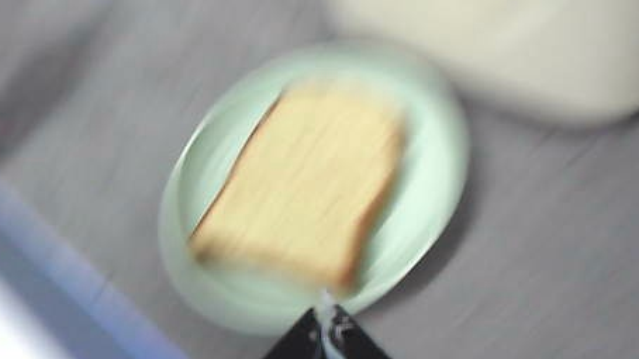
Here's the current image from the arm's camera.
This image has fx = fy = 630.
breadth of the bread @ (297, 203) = 4.2 inches
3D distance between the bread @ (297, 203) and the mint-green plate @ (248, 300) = 2.8 inches
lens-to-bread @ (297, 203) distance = 16.4 inches
